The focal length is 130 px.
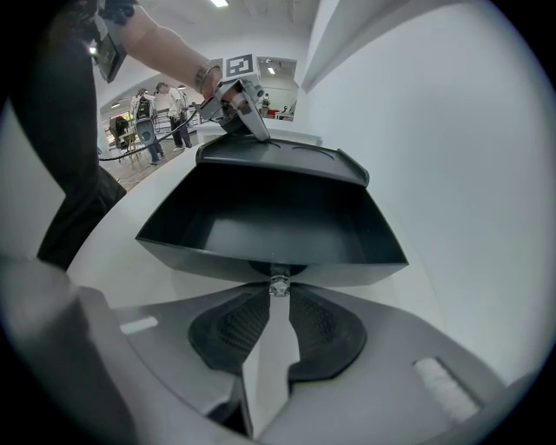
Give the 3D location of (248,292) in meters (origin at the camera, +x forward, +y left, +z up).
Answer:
(0.083, 0.021, -0.050)

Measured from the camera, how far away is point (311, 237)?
163 millimetres

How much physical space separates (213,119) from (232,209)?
0.21 metres

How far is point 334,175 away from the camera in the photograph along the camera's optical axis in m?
0.15

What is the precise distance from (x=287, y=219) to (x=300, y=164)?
0.07 meters

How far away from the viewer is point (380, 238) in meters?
0.13

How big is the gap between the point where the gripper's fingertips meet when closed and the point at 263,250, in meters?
0.04

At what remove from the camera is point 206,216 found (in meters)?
0.17

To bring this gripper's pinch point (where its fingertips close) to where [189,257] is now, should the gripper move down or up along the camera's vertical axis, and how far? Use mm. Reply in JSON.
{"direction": "up", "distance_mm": 25}

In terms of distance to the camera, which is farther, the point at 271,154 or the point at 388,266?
the point at 271,154

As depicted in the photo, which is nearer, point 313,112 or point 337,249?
point 337,249

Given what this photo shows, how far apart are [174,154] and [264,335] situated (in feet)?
11.36

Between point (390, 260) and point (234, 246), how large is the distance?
169mm

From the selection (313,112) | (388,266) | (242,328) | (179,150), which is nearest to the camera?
(242,328)

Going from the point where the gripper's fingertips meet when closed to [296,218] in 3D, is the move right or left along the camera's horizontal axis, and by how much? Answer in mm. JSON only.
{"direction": "right", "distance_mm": 31}

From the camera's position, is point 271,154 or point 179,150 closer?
point 271,154

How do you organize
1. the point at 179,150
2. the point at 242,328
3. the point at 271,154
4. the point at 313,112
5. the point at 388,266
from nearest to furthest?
the point at 242,328 < the point at 388,266 < the point at 271,154 < the point at 313,112 < the point at 179,150

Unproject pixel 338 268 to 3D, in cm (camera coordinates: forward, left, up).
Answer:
(10.6, -5.2, -4.2)

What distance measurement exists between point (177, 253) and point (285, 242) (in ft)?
0.36

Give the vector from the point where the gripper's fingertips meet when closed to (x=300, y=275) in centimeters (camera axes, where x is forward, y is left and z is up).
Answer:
(0.5, -2.6, 0.4)

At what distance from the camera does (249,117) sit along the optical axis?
0.668 feet

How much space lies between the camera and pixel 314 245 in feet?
0.51

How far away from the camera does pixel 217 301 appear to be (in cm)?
6.3

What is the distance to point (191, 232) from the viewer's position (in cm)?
14.6

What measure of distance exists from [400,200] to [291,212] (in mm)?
252

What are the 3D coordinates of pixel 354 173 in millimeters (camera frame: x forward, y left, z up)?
(171, -111, 69)

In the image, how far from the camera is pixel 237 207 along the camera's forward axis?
0.18 meters
